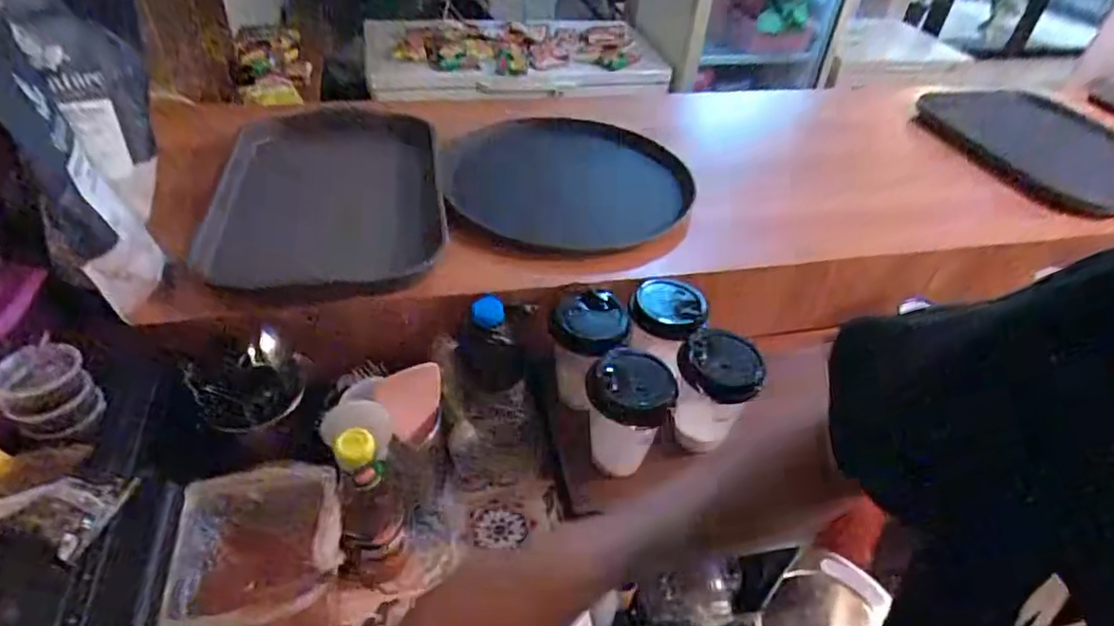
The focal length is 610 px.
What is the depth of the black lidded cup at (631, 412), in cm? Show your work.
Edge pixels: (628, 347), (628, 476)
Actual size ≈ 12.9 cm
Apparent size = 476 − 347 = 129 px
Depth = focal length × actual size / apparent size = 610 × 12.9 / 129 = 61.0 cm
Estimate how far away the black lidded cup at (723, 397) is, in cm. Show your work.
Edge pixels: (705, 327), (705, 452)
Actual size ≈ 13.0 cm
Apparent size = 452 − 327 = 125 px
Depth = focal length × actual size / apparent size = 610 × 13.0 / 125 = 63.4 cm
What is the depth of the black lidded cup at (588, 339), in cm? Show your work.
Edge pixels: (617, 297), (558, 397)
Actual size ≈ 12.7 cm
Apparent size = √((617 − 558)² + (397 − 297)²) = 116 px
Depth = focal length × actual size / apparent size = 610 × 12.7 / 116 = 66.8 cm
